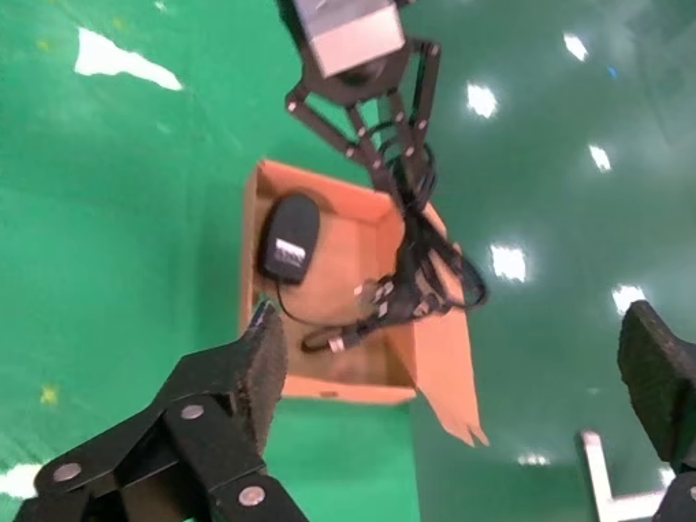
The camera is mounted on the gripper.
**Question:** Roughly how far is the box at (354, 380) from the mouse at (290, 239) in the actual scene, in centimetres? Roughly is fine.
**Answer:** 17 centimetres.

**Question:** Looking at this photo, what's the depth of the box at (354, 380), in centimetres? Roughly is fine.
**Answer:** 67 centimetres.

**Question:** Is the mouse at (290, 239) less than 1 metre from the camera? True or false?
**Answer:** True.

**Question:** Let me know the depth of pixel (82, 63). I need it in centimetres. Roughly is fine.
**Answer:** 67 centimetres.

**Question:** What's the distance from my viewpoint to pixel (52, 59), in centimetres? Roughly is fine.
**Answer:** 65 centimetres.

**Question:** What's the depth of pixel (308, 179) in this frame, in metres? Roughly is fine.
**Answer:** 0.70 metres.

